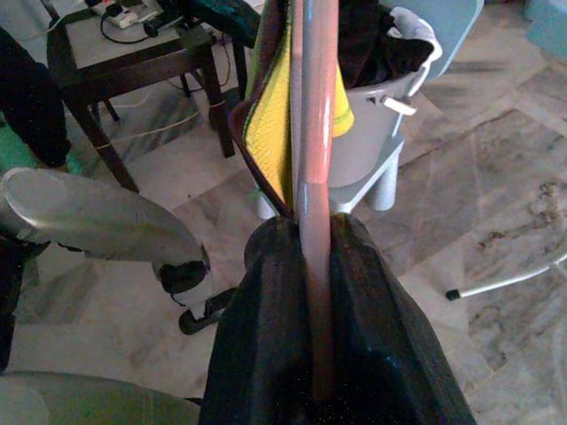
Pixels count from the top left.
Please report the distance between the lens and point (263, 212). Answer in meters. Roughly 1.082 m.
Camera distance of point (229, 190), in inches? 46.6 in or so.
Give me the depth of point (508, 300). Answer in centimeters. Roughly 92.1 cm from the viewpoint.
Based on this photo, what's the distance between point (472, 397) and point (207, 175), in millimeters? Straight line: 970 mm.
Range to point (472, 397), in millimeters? Point (472, 397) sits about 807 mm away.
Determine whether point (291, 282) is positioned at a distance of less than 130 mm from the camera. yes
